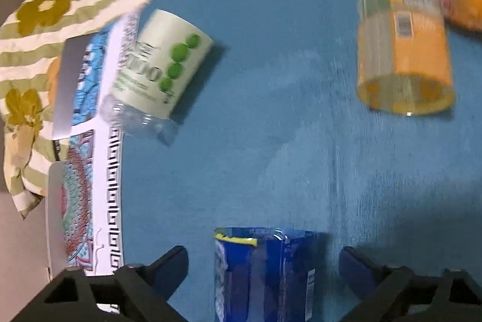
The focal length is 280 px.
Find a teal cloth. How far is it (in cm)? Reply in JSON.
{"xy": [277, 142], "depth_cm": 20.8}
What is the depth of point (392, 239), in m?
0.171
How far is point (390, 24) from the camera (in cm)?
11.9
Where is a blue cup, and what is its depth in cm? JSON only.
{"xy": [265, 269], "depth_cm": 14.0}
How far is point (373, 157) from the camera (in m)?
0.178
